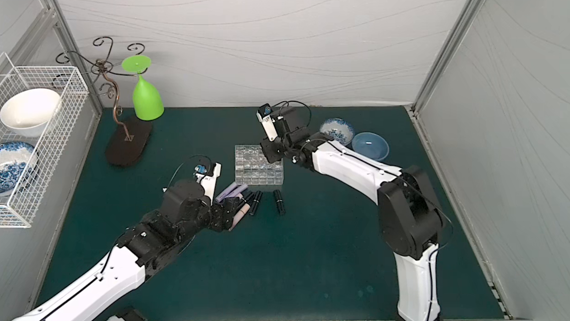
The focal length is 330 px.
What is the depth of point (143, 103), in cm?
93.2
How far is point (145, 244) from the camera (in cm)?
55.2
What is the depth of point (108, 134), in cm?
115.4
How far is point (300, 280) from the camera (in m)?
0.851
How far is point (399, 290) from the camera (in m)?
0.656
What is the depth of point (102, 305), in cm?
48.8
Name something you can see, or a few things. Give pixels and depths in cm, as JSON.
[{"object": "green plastic goblet", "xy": [148, 105], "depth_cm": 94.4}, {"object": "dark metal cup stand", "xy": [126, 147], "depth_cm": 110.1}]
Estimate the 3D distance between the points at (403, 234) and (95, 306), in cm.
47.0
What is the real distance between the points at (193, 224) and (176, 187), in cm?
9.5
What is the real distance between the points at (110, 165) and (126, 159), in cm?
5.4
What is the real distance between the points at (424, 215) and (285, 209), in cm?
45.4
